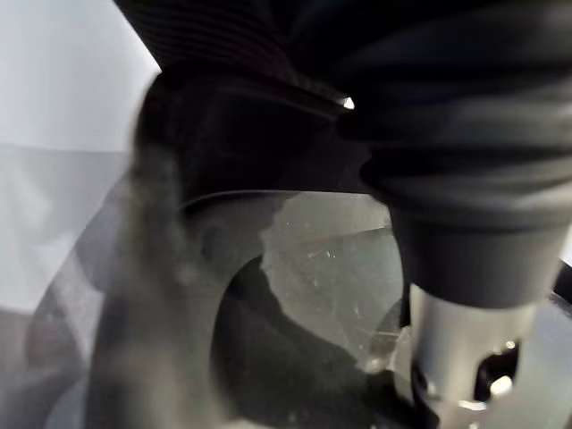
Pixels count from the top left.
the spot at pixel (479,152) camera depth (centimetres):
5.2
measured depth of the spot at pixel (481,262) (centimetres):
6.0
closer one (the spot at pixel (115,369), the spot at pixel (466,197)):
spot at pixel (466,197)
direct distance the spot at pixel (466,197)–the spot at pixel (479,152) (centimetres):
0.9
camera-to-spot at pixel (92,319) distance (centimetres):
11.4
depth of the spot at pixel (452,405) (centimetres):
8.0
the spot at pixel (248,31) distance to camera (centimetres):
6.7
